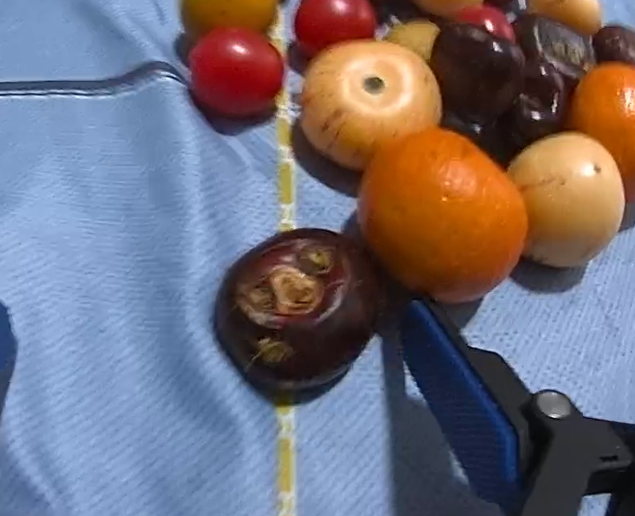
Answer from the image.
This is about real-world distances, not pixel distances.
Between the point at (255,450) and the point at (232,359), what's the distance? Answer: About 1.0 inches
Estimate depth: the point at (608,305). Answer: About 5.6 inches
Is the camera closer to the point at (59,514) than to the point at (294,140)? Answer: Yes
